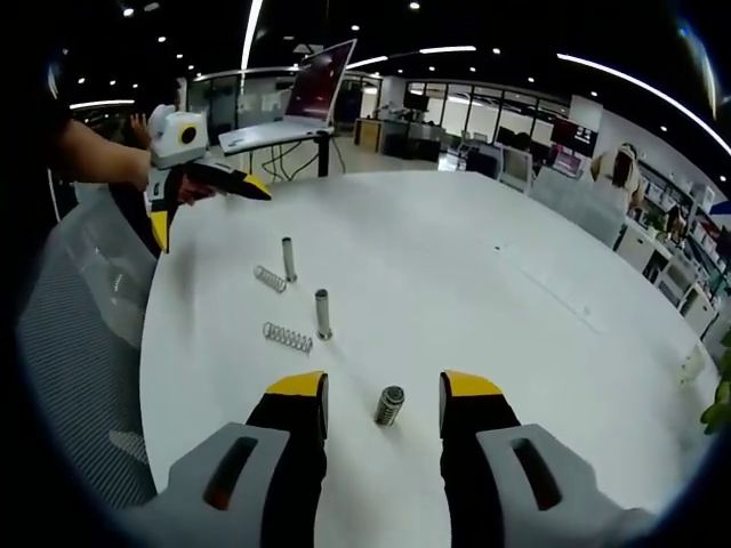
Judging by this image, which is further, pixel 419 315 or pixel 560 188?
pixel 560 188

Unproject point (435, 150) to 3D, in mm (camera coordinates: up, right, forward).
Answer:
(2681, 1344, 4874)

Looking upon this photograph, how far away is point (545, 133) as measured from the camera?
3825mm

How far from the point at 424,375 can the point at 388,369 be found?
0.03 meters

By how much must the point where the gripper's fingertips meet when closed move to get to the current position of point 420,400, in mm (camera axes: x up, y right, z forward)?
(-53, 36, 64)

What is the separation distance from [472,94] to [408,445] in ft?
22.07

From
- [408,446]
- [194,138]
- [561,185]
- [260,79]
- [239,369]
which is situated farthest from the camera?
[260,79]

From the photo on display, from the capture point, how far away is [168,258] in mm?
300

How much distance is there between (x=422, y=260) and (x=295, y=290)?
0.19 m

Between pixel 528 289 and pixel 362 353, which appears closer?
pixel 362 353

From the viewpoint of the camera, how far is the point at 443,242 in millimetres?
420

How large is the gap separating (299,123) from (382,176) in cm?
30.6

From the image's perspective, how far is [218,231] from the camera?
0.38m

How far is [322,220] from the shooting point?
440 millimetres

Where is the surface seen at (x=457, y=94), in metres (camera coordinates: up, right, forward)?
(4.483, 2.084, 4.759)

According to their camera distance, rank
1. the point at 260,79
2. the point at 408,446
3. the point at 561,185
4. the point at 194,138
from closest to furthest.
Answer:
the point at 408,446 < the point at 194,138 < the point at 561,185 < the point at 260,79

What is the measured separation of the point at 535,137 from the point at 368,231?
19.520ft

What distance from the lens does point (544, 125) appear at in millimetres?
3782

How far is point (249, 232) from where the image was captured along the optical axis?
38.6 cm

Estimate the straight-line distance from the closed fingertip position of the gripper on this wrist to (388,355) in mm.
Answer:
103

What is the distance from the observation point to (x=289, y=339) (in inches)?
8.71

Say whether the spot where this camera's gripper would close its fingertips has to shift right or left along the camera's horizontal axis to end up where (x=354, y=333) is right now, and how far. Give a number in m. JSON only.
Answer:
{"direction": "left", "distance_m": 0.026}

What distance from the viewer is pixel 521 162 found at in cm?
203.9

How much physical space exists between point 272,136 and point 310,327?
44.5 cm

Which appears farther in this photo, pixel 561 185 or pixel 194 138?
pixel 561 185

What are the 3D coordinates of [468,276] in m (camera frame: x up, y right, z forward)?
(-0.011, 0.139, 0.345)

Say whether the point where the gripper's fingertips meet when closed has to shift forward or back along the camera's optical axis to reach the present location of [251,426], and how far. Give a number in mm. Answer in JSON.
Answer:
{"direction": "back", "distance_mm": 67}
